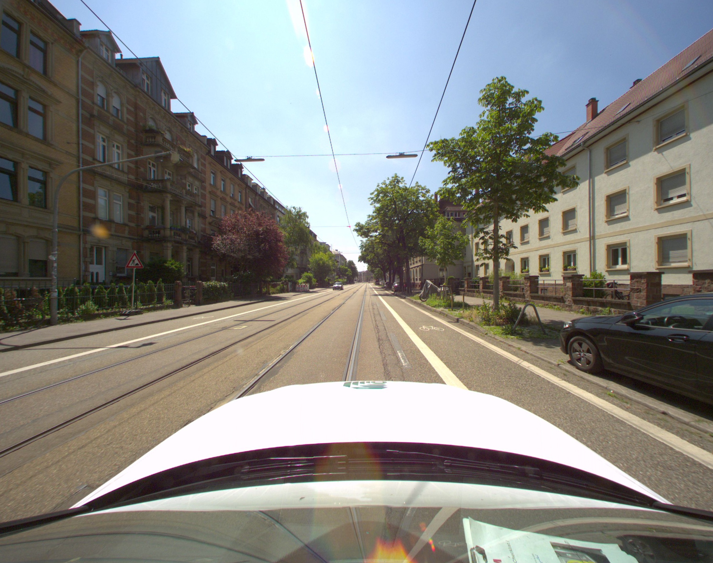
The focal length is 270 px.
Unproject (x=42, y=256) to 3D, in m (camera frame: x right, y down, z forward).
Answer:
(-17.14, -1.24, 14.32)

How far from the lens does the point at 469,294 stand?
22.6 meters

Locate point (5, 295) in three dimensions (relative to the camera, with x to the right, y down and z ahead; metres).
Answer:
(-11.72, 0.50, 8.77)

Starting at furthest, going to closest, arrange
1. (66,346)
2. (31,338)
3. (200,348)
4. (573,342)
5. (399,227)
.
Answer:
(399,227) > (31,338) > (66,346) > (200,348) > (573,342)

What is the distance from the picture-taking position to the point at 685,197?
1228 centimetres

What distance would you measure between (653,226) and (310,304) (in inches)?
766

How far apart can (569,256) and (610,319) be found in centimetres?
1955

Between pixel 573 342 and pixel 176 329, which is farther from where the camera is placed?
pixel 176 329

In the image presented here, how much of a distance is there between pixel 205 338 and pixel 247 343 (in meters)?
1.60

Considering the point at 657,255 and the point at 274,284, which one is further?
the point at 274,284

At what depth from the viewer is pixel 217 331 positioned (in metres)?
8.36

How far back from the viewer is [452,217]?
51.9 ft

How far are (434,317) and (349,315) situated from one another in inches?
148

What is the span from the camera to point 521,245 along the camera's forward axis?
25.4m

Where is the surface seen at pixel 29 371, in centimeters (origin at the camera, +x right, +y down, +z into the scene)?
(-580, 158, 466)

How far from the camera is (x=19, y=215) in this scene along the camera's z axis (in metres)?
13.2

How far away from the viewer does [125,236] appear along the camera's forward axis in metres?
19.1

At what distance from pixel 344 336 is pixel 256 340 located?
7.69ft

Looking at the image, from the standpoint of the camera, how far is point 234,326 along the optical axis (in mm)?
9295

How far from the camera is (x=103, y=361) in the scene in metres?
5.27

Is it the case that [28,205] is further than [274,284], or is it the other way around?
[274,284]

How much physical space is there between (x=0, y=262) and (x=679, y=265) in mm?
31992

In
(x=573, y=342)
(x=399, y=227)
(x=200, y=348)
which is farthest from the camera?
(x=399, y=227)
